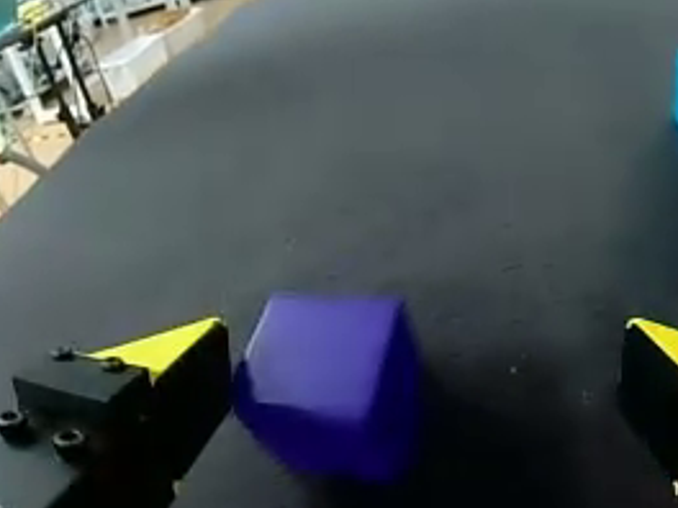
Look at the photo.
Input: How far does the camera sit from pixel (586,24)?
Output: 25.8 centimeters
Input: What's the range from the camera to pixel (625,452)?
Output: 9.8 centimeters
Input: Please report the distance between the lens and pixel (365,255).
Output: 17.0 centimeters
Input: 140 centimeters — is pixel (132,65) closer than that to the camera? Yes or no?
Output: no
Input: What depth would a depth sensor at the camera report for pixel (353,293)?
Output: 15.9 centimeters
